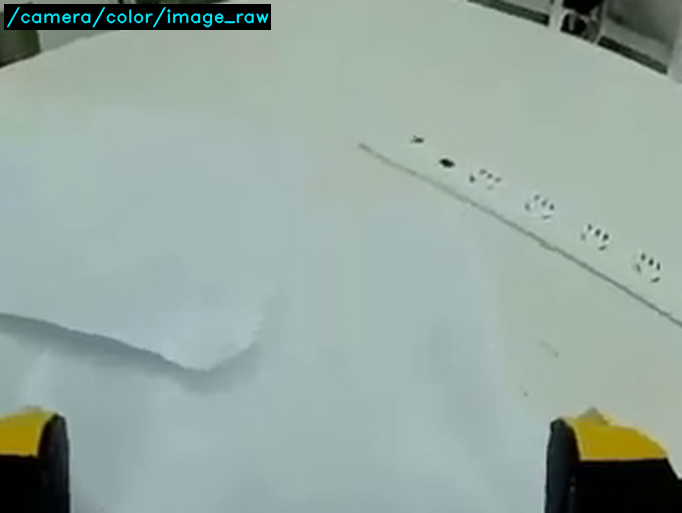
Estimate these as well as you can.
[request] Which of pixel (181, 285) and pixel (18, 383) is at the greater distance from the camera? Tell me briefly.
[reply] Probably pixel (181, 285).
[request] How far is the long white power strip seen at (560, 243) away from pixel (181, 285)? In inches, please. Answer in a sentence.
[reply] It comes to 8.5 inches.
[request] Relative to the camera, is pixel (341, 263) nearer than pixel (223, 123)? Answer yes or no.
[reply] yes
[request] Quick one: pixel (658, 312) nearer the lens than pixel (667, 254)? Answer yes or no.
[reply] yes
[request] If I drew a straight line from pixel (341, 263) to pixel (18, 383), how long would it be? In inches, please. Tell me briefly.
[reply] Straight line: 6.5 inches.
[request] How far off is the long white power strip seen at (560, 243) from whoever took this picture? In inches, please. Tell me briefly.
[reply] Approximately 10.3 inches.
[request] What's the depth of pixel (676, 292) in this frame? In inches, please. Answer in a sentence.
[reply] That's 9.2 inches.
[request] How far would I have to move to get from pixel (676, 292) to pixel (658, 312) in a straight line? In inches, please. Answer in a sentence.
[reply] It comes to 1.2 inches.
